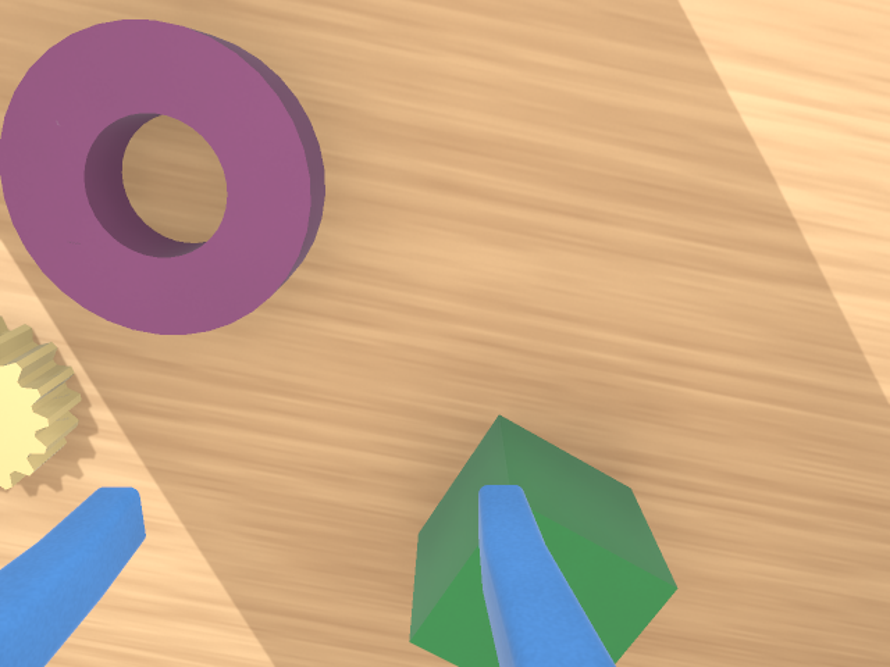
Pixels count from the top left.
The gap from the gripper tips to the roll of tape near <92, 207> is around 9 cm.
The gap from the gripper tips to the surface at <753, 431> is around 13 cm.
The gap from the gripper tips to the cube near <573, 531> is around 6 cm.
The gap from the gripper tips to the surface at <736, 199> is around 13 cm.
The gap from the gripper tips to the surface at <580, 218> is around 10 cm.
